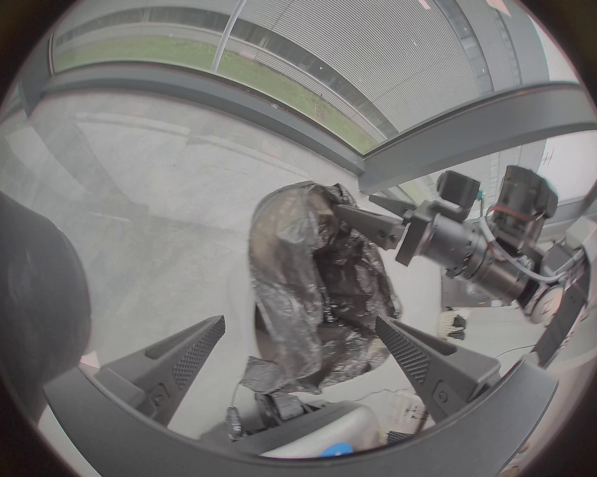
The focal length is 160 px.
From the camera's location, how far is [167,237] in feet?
0.902

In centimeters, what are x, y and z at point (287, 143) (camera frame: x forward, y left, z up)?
(46.3, 3.2, 30.2)

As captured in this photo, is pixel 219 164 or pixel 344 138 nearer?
pixel 219 164

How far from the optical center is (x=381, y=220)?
121 millimetres

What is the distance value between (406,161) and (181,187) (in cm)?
65.6

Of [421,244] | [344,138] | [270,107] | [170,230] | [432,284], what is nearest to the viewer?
[421,244]

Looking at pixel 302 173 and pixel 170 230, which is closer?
pixel 170 230

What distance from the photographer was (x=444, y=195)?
0.107 meters

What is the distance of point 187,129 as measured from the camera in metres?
0.306

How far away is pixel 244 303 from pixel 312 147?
0.515 meters

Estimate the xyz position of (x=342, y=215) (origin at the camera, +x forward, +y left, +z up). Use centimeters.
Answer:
(15.4, -4.4, 2.3)

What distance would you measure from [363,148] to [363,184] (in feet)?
0.515

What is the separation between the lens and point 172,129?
11.24 inches

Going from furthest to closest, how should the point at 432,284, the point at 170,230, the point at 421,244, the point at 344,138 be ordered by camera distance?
the point at 432,284
the point at 344,138
the point at 170,230
the point at 421,244

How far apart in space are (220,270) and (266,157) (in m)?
0.322

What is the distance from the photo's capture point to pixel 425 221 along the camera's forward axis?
0.103m

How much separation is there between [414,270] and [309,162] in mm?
964

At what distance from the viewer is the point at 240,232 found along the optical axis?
0.361 meters

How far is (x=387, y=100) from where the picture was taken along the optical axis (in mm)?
398

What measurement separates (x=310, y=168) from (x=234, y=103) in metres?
0.300

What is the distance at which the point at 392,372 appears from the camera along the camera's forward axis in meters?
0.715

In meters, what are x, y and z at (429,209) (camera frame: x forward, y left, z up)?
(0.122, -0.122, 0.028)
